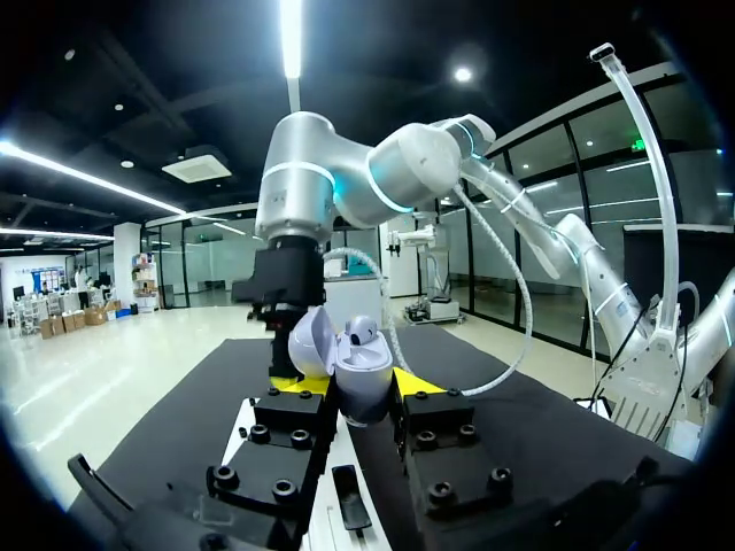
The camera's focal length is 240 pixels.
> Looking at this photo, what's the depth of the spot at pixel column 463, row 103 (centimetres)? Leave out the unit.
203.3
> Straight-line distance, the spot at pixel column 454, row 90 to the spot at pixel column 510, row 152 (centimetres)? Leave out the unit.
112.4
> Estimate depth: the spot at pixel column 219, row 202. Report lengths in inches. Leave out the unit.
166.8
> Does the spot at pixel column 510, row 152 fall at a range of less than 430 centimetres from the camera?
Yep
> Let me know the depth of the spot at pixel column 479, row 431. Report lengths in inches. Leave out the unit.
9.6
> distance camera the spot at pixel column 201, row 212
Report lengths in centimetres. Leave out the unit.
415.8
